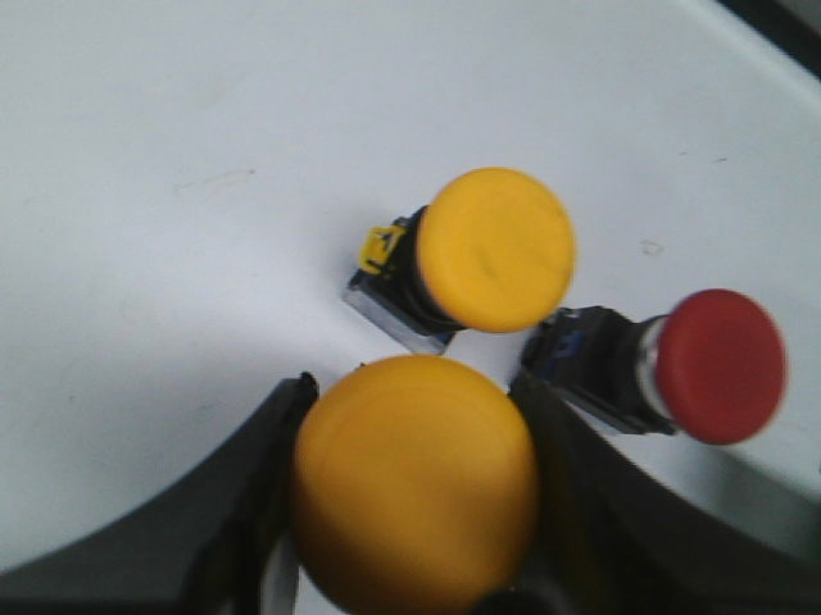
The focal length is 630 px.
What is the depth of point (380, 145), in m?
0.22
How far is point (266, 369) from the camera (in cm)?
19.3
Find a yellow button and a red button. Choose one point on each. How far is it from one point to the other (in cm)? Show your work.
Yellow button: at (494, 244), depth ≈ 14.0 cm
Red button: at (722, 358), depth ≈ 15.5 cm
Gap in the image plane ≈ 6.3 cm
Depth gap = 15.5 − 14.0 = 1.5 cm
Straight-line distance = √(gap in the image plane² + depth gap²) = √(6.3² + 1.5²) = 6.5 cm
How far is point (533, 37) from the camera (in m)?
0.24
